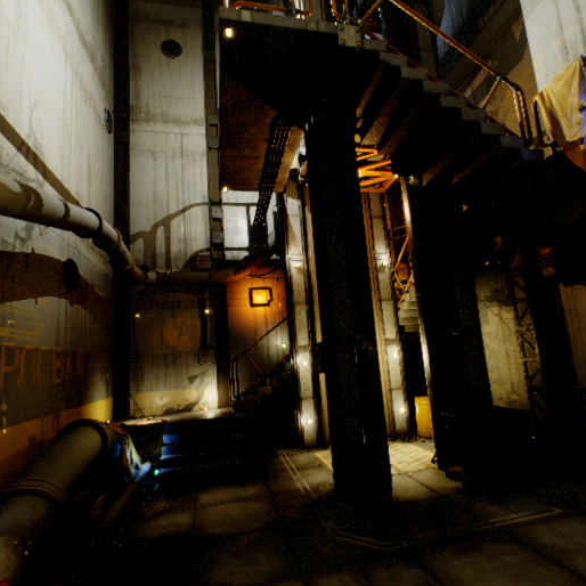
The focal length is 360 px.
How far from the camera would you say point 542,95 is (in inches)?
266

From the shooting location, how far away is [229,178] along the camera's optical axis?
11044 millimetres

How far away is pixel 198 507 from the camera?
7143 millimetres

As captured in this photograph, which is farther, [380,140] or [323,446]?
[323,446]

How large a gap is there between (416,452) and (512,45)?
1131cm

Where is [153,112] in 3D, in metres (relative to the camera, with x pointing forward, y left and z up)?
(14.97, 5.53, 7.18)

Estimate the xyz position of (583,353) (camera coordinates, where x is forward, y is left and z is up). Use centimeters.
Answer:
(799, -662, -140)

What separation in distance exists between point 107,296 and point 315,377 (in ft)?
24.3

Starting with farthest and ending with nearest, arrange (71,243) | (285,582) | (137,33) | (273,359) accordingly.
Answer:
(137,33) → (273,359) → (71,243) → (285,582)

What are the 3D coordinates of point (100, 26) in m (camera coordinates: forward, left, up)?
(13.21, 6.65, 9.24)

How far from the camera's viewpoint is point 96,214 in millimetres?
7908

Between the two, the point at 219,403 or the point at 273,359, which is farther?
the point at 273,359

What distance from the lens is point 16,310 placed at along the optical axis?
693 cm

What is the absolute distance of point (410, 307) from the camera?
11.9 metres

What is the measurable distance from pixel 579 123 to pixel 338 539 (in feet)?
25.6

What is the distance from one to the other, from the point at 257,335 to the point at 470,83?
36.5 feet

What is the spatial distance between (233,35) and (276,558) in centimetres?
818

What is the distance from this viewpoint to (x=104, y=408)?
11.6 metres

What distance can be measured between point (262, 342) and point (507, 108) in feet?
35.3

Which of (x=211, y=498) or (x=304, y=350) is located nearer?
(x=211, y=498)

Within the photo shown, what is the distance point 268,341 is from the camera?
1404 centimetres

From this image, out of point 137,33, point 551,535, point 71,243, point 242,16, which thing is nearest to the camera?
point 551,535

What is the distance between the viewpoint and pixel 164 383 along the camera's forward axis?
13.1 metres
